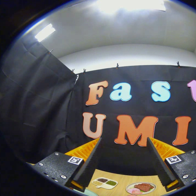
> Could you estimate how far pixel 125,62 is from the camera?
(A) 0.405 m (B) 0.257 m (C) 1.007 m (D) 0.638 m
C
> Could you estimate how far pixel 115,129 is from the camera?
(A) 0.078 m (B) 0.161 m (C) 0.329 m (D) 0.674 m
D
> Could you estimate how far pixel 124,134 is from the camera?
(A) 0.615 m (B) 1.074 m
A
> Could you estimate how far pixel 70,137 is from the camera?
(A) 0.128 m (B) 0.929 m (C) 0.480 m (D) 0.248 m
B
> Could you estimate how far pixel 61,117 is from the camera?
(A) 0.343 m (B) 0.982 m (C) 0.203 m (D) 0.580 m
B
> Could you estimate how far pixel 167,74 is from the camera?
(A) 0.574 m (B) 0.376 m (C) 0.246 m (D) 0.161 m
A
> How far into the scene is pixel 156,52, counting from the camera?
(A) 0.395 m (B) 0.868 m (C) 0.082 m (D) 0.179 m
B
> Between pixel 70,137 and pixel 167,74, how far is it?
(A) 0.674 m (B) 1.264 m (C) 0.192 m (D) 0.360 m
B
